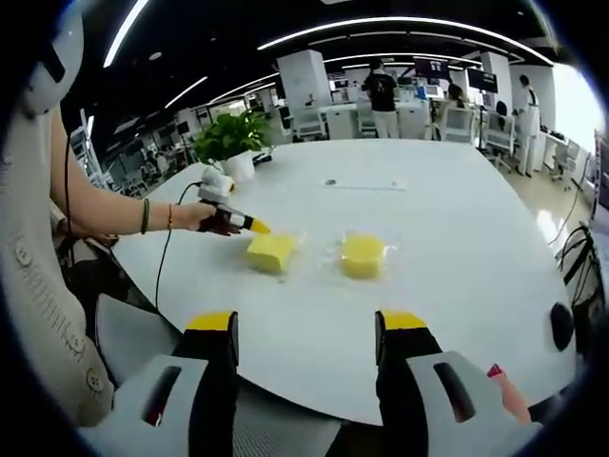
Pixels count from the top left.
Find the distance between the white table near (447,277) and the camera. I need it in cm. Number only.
28.9
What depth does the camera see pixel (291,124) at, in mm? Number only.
3377
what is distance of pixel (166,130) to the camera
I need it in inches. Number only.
168.2
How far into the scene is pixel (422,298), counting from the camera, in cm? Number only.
27.7
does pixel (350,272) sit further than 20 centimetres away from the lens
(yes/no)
Yes.
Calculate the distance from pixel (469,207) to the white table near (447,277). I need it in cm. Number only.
27.0
